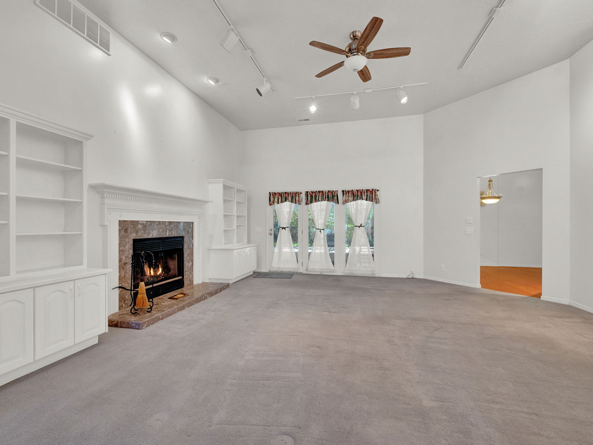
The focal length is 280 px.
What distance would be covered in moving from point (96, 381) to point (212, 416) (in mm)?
1106

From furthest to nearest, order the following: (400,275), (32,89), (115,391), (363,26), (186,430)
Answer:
(400,275) > (363,26) > (32,89) > (115,391) > (186,430)

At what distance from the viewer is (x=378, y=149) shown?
6.89 meters

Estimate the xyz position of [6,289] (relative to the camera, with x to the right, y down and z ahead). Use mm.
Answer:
(-2172, 501, 2104)

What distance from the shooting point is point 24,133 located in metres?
2.68

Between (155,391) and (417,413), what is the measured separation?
1.82m

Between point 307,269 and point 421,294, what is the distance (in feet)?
9.67

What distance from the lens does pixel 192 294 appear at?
4.63m

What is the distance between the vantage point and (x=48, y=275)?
2.58 meters

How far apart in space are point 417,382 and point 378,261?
4.74 meters

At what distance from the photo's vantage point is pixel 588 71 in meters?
4.12

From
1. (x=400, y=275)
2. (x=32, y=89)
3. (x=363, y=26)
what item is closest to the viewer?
(x=32, y=89)

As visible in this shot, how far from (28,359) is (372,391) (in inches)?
107

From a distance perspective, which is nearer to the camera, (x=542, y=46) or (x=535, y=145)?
(x=542, y=46)

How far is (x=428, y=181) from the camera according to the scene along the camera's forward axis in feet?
21.3

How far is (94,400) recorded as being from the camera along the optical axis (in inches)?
77.1

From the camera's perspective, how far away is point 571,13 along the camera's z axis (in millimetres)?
3432

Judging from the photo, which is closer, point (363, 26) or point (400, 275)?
point (363, 26)

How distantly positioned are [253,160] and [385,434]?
6.85 metres

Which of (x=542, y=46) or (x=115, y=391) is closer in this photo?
(x=115, y=391)

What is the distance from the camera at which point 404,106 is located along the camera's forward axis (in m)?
6.11

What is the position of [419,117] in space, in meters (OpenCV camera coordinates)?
(2.87, -2.46, 6.64)

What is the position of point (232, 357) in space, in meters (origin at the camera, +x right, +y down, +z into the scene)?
(-0.59, 1.24, 2.61)
